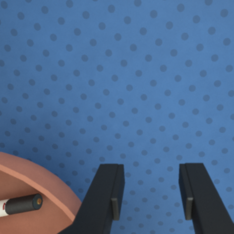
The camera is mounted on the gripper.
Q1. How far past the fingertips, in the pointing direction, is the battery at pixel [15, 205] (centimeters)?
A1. 2.9 cm.

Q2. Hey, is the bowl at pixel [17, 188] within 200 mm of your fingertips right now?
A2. Yes.

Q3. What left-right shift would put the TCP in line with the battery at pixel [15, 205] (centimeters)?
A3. 8.9 cm left.

